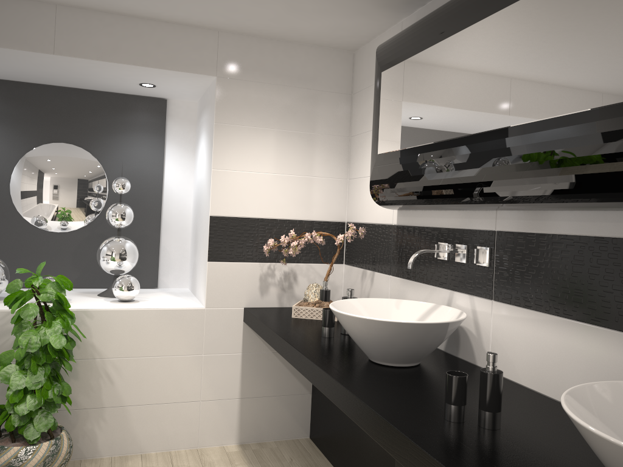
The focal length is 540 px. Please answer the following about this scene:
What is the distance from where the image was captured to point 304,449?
3304 millimetres

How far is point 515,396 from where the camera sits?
1.83 meters

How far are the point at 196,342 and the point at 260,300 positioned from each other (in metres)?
0.46

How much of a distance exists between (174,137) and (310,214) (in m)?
1.28

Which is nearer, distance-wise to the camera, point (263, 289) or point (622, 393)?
point (622, 393)

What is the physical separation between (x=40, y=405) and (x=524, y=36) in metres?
2.61

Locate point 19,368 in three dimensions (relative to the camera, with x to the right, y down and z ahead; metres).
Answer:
(-1.43, 0.75, 2.64)

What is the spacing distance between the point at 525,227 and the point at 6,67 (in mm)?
3086

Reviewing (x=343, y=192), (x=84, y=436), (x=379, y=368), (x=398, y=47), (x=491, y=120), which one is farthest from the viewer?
(x=343, y=192)

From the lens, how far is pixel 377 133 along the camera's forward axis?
2603 millimetres

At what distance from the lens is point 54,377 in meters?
2.77

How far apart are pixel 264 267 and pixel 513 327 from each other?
1710mm

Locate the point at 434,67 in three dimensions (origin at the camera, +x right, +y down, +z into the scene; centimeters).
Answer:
(49, -59, 214)

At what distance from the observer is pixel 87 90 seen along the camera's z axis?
149 inches

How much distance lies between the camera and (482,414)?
1.53 meters

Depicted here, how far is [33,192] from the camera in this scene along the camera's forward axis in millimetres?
3630

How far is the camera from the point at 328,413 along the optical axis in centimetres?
321

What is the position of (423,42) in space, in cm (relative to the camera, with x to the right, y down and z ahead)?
(46, -72, 224)

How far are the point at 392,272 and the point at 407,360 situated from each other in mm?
862

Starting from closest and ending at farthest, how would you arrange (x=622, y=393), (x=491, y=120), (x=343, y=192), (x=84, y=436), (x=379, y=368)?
(x=622, y=393) → (x=491, y=120) → (x=379, y=368) → (x=84, y=436) → (x=343, y=192)

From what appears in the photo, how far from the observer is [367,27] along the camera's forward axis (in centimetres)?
309

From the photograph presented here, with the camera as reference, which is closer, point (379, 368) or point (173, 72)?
point (379, 368)

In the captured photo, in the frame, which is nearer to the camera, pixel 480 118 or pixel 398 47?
pixel 480 118
